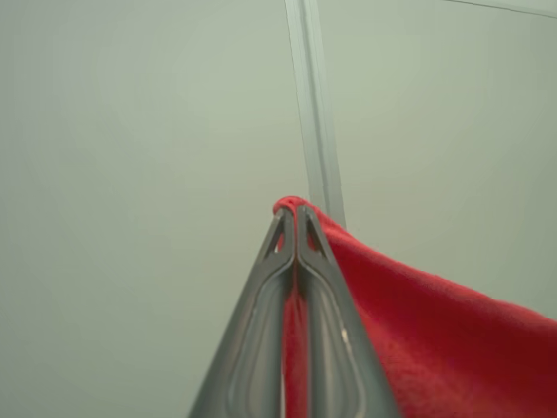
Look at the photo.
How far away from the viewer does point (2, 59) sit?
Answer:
44.6 centimeters
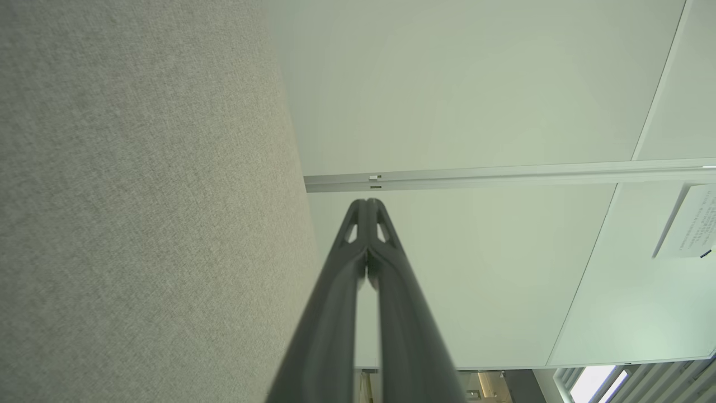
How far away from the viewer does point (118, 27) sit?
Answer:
15.1 centimeters
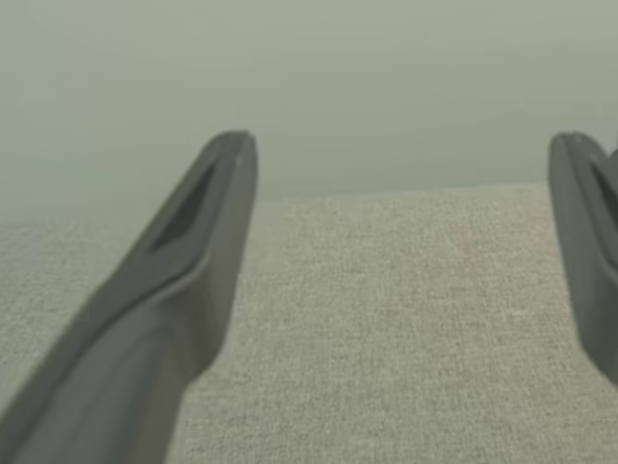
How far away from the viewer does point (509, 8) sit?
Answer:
64.4 centimeters
